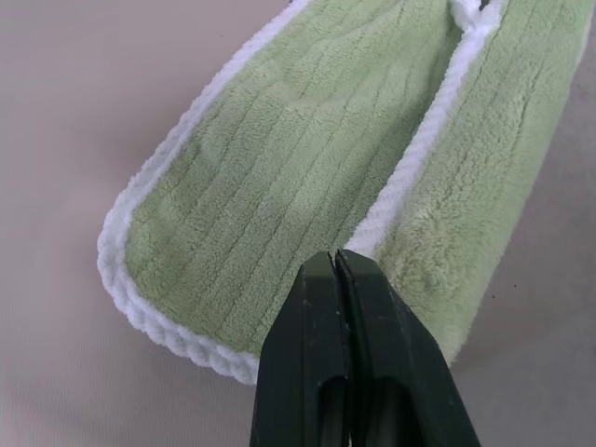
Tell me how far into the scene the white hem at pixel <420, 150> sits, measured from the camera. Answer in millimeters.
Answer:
I'd say 123 mm.
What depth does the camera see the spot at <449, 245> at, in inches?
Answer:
4.1 in.
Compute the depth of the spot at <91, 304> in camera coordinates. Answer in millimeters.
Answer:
The depth is 119 mm.
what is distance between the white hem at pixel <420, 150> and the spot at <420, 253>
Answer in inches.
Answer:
Straight line: 1.5 in.
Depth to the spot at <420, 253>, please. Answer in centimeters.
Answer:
10.4 cm from the camera.
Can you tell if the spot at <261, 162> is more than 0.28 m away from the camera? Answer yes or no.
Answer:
no
